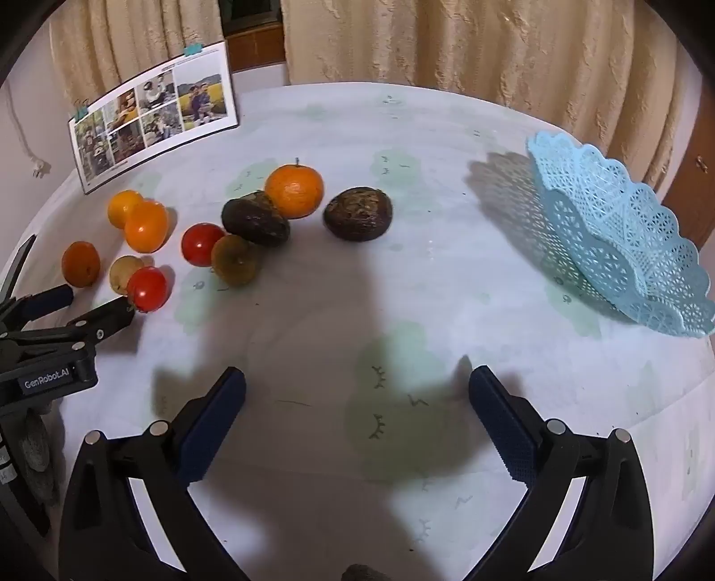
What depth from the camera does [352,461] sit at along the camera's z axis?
0.307 ft

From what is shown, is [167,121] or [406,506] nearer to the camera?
[406,506]

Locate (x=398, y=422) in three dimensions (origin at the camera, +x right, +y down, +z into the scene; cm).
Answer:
(1.8, 5.2, 10.2)

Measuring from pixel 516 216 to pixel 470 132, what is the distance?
0.17 meters

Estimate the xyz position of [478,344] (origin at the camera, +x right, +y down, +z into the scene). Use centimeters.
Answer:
(5.9, 2.5, 12.0)

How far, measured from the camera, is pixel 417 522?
77mm

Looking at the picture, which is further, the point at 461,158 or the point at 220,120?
the point at 220,120

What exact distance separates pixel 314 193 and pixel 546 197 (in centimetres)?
14.3

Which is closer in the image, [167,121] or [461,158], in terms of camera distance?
[461,158]

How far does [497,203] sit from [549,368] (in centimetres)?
13.4

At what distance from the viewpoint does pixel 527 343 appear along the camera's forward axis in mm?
119

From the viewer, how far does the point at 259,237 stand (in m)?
0.14

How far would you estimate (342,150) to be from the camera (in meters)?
0.23

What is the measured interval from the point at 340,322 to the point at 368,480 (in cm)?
7.3

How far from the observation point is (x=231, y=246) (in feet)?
0.43

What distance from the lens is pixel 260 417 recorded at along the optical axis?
0.10 metres

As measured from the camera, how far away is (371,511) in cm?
8.1
